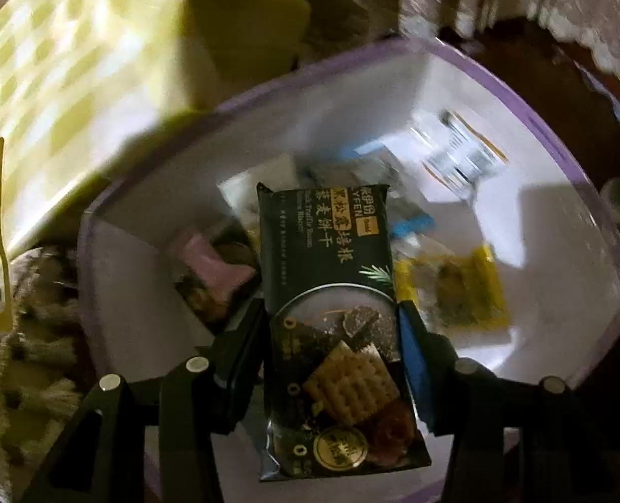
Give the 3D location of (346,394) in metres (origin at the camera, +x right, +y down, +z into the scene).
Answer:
(0.012, 0.049, 0.097)

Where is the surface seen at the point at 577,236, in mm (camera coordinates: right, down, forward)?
(179, -7, 152)

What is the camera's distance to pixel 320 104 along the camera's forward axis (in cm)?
21.3

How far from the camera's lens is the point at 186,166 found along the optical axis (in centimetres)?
21.0

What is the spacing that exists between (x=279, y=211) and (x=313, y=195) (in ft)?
0.052

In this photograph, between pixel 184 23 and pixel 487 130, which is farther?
pixel 487 130

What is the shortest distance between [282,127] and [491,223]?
0.194 m

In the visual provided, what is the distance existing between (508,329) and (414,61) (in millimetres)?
231

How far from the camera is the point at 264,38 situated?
1.134ft

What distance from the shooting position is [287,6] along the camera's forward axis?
0.310 metres

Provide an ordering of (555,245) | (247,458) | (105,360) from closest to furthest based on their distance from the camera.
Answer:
(105,360) → (555,245) → (247,458)

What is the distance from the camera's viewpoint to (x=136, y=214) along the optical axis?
22.1cm

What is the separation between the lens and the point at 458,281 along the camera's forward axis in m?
0.230

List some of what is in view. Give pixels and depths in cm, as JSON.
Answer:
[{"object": "dark rectangular cracker packet", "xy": [328, 287], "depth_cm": 11.5}]

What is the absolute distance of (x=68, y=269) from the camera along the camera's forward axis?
7.76 inches

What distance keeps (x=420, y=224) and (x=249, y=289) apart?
15.1 centimetres

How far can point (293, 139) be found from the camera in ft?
0.780

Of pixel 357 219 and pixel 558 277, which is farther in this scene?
pixel 558 277
